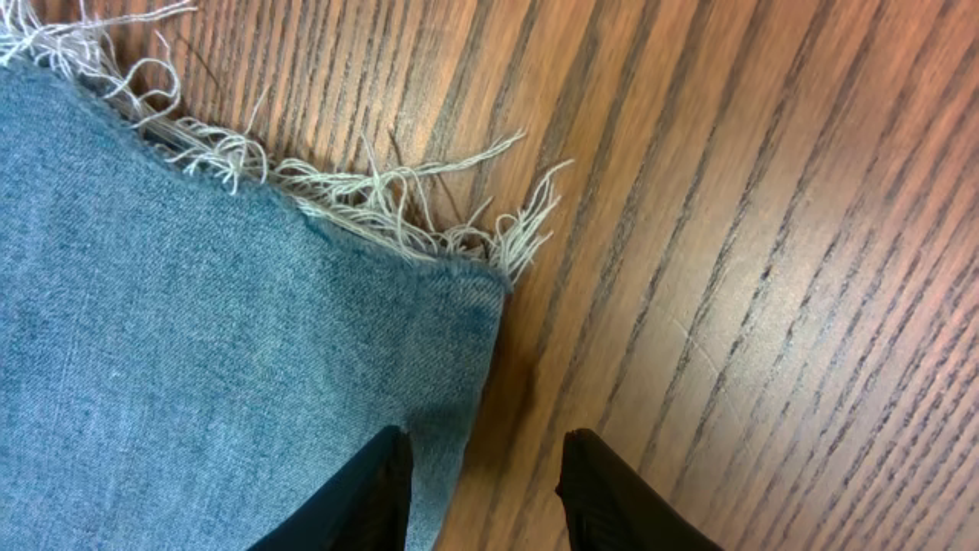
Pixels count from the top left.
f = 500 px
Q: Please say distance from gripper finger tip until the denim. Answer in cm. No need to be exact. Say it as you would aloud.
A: seven centimetres
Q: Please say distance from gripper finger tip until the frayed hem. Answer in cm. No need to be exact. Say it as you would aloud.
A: six centimetres
